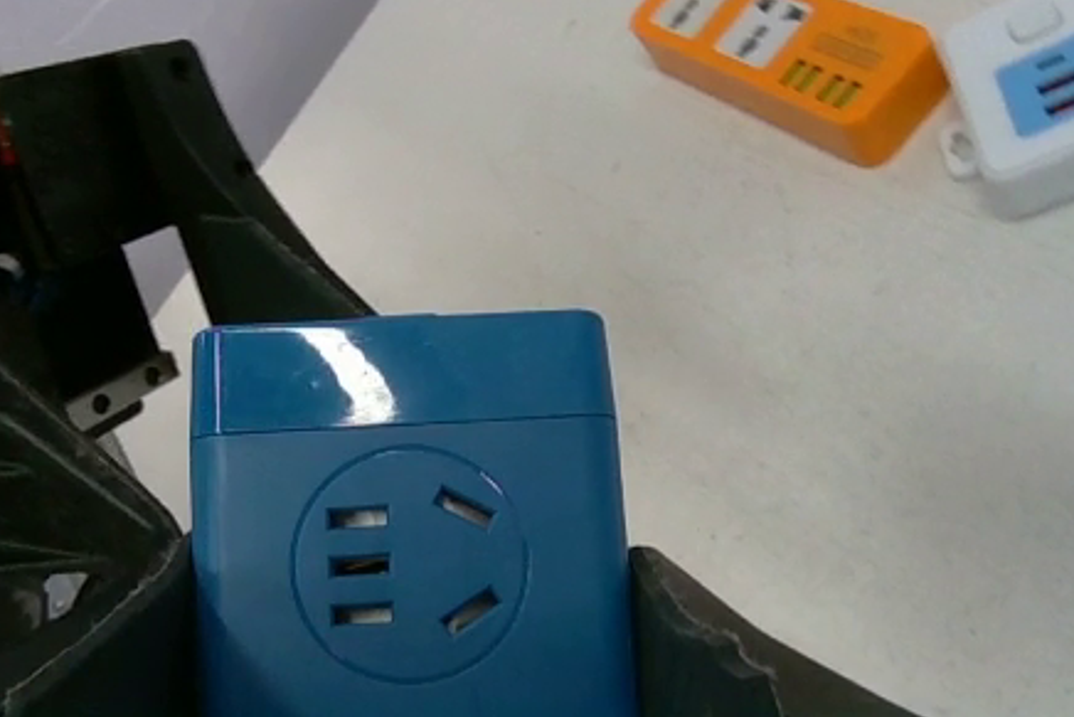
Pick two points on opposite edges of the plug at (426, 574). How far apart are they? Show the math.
Real size ~ 5.6 cm
Edge pixels: (200, 587), (623, 563)
Apparent size = sqrt((623 - 200)**2 + (587 - 563)**2) = 424 px
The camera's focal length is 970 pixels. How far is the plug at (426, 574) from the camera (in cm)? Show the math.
Distance = focal length * real size / apparent size = 970 * 5.6 / 424 = 12.8 cm
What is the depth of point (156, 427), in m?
0.706
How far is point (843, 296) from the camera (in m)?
0.391
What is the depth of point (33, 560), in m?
0.212
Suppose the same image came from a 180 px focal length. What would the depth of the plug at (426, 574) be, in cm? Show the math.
Distance = focal length * real size / apparent size = 180 * 5.6 / 424 = 2.4 cm
